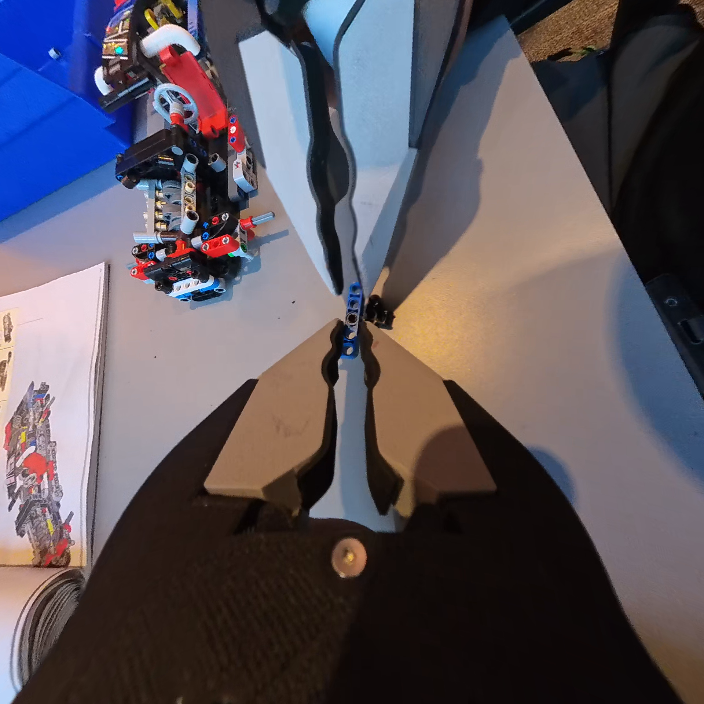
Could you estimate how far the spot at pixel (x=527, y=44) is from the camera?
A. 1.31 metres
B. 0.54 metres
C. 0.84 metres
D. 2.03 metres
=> C
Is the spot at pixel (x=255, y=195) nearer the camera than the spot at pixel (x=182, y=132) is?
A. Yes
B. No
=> B
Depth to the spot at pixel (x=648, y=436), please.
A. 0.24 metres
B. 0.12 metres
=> B
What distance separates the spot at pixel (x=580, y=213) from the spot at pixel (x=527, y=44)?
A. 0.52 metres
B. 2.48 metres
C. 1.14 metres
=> C
